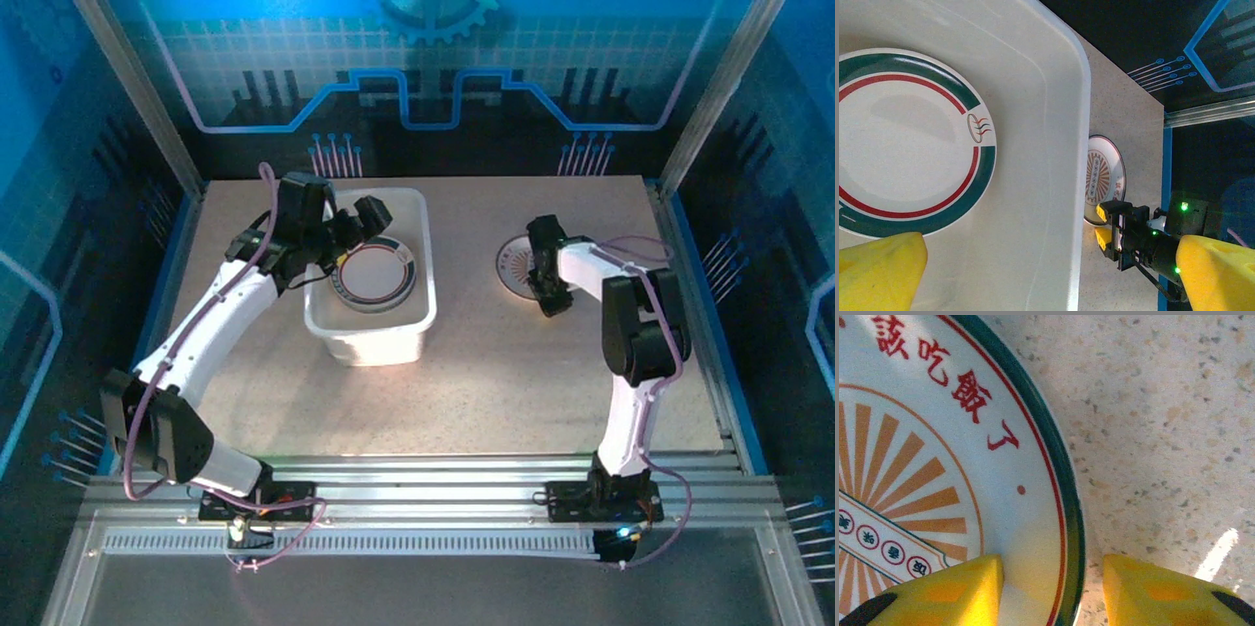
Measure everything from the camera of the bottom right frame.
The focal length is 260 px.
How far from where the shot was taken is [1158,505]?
8.5 cm

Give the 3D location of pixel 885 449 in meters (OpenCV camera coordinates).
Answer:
(-0.066, -0.010, 0.102)

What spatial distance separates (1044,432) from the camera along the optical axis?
0.277 feet

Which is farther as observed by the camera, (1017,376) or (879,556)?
(879,556)

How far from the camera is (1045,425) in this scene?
84 mm

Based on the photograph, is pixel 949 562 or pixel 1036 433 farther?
pixel 949 562

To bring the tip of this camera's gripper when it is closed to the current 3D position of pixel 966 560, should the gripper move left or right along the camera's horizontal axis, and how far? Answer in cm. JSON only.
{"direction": "left", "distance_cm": 3.5}

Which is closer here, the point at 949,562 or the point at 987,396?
the point at 987,396

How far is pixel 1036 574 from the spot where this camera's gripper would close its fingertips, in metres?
0.008

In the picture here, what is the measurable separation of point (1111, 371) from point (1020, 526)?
6.2cm

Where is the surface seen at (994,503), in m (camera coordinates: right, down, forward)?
(-0.020, 0.012, 0.096)

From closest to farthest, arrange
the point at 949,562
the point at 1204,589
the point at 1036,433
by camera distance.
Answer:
the point at 1204,589 → the point at 1036,433 → the point at 949,562

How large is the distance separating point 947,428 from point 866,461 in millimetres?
42

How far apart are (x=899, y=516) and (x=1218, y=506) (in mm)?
121

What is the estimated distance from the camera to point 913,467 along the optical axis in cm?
10.1

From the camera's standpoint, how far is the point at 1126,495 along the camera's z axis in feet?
0.283

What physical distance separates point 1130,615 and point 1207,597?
1.9 centimetres

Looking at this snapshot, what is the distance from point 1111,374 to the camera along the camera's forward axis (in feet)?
0.261

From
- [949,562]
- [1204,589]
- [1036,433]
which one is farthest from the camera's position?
[949,562]

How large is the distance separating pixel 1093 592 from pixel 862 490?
0.347 ft

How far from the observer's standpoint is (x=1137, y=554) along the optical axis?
0.090 meters

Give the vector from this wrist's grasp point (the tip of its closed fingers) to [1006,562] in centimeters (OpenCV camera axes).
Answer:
(-1.8, 0.1, 0.7)

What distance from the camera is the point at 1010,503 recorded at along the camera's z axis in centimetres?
9.4

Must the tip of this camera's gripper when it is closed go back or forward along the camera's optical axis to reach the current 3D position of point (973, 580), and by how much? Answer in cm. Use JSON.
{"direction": "back", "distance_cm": 2.2}

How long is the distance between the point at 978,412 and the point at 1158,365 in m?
0.061

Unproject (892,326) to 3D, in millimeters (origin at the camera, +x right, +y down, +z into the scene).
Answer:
(-55, -52, 89)

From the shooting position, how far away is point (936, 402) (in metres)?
0.092
